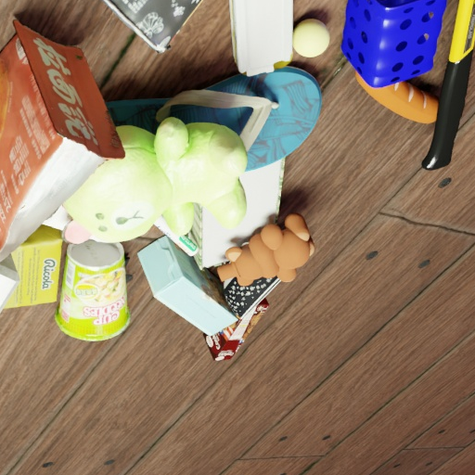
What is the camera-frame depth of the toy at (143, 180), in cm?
87.1
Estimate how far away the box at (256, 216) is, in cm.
107.8
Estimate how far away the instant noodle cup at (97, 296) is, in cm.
107.6
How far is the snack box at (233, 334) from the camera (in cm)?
130.3
